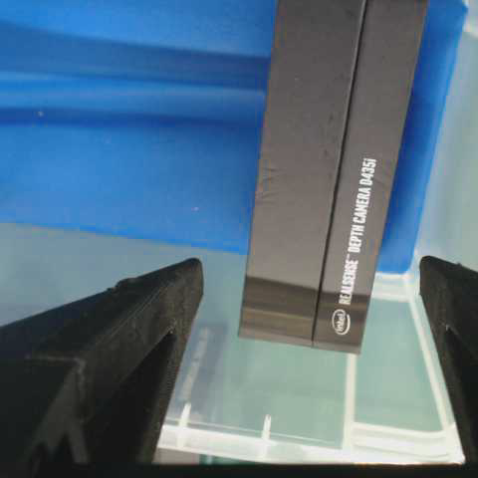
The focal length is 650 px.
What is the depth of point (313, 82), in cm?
23.4
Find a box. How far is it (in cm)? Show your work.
Position in the image: (334, 169)
Edges: (259, 161), (395, 177)
Apparent size = √((395 − 259)² + (177 − 161)²) = 137 px
Actual size ≈ 5.2 cm
Distance from the camera = focal length × actual size / apparent size = 650 × 5.2 / 137 = 24.7 cm
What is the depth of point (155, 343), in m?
0.13
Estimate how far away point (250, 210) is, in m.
0.34
